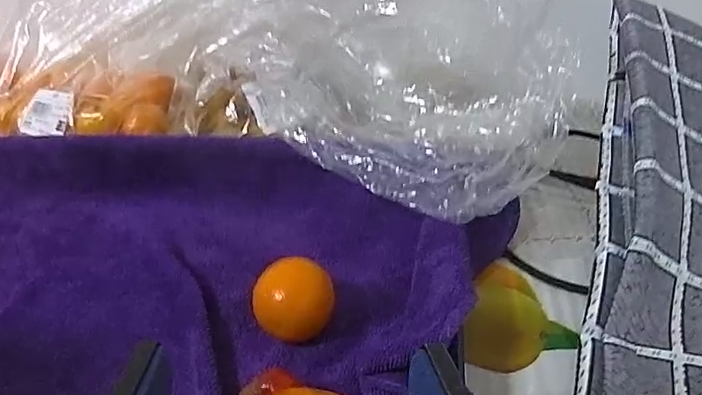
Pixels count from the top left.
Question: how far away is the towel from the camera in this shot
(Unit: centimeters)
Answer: Somewhere near 25.9 centimetres.

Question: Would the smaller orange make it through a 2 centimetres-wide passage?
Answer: no

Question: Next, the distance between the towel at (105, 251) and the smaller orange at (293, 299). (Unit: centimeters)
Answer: roughly 11.4 centimetres

